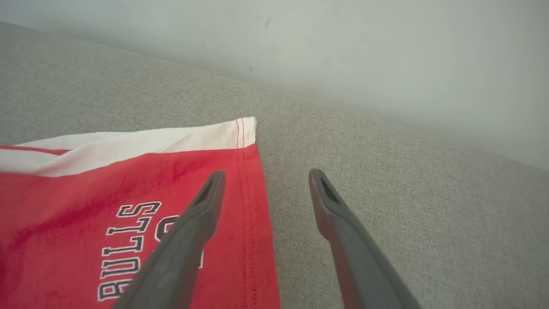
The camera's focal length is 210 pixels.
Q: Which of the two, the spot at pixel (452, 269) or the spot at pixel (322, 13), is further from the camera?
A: the spot at pixel (322, 13)
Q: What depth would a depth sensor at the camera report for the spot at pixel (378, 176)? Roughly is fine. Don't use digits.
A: eighteen centimetres
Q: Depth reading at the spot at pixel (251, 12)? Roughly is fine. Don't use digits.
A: thirty centimetres
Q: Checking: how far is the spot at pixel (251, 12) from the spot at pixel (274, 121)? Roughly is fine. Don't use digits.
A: twenty-one centimetres
